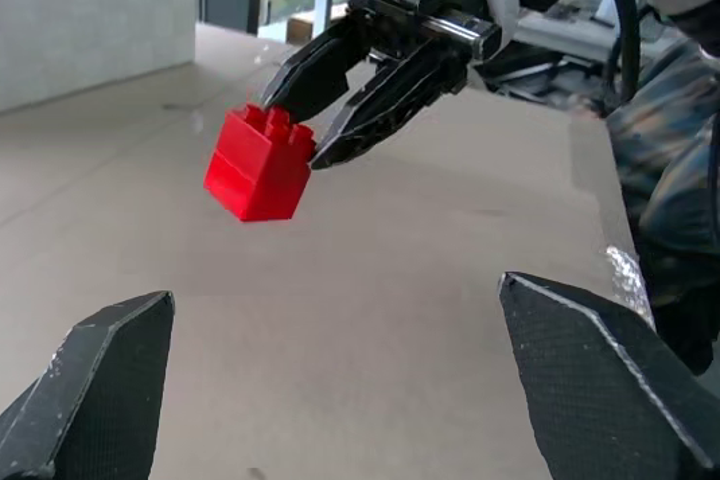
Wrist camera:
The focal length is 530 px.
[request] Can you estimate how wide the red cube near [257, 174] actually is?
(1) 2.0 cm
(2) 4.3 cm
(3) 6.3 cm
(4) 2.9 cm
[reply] (2)
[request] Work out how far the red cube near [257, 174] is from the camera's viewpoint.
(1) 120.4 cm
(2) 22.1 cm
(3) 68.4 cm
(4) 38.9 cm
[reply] (2)
